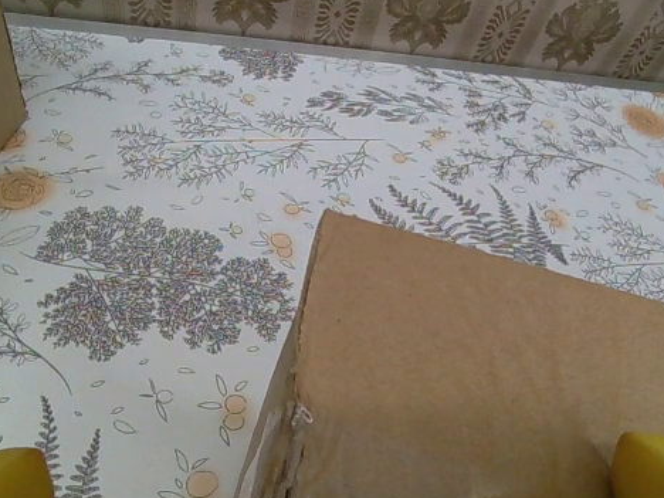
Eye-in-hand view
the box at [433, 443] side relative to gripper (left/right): Right
